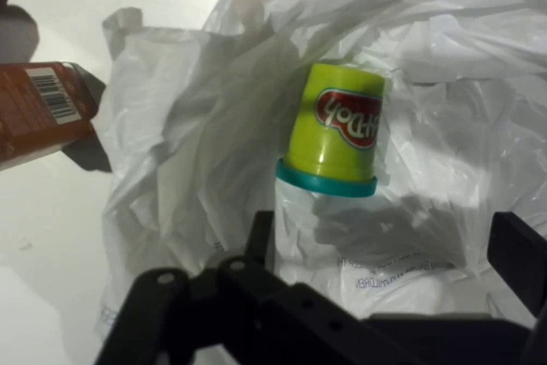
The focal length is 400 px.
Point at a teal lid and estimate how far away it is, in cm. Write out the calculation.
Location: (334, 187)
Edge pixels: (276, 171), (374, 190)
Span in pixels = √((374 − 276)² + (190 − 171)²) = 100 px
True span ≈ 4.7 cm
Distance = focal length × true span ÷ span in pixels = 400 × 4.7 ÷ 100 = 18.8 cm
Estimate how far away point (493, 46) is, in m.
0.179
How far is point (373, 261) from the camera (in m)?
0.233
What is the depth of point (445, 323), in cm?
9.5
